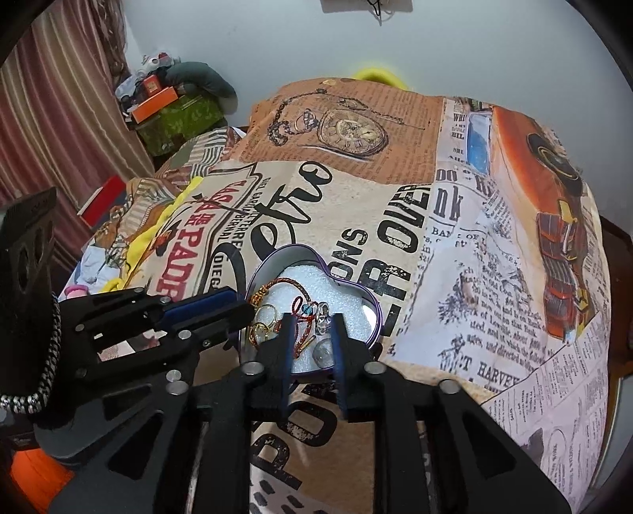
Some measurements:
Question: How far from the camera would you say the spot at x=250, y=214 is?
(1) 0.04 metres (2) 0.28 metres (3) 0.08 metres (4) 0.15 metres
Answer: 2

Question: What distance is the spot at x=368, y=196 from the camera at?
(1) 0.40 metres (2) 0.27 metres
Answer: 2

Question: Which has the lower depth value, the spot at x=357, y=330 or the spot at x=404, y=104?
(1) the spot at x=404, y=104 (2) the spot at x=357, y=330
Answer: 2

Question: For this image, determine the depth of the spot at x=307, y=188.
(1) 0.52 metres (2) 0.29 metres (3) 0.91 metres (4) 0.17 metres
Answer: 2

Question: Given 1.6 metres, is the spot at x=276, y=72 nearer the camera than that?
(1) No (2) Yes
Answer: 2

Question: I need to know: is the spot at x=379, y=108 over 0.2 metres from the camera?
(1) No (2) Yes
Answer: 2

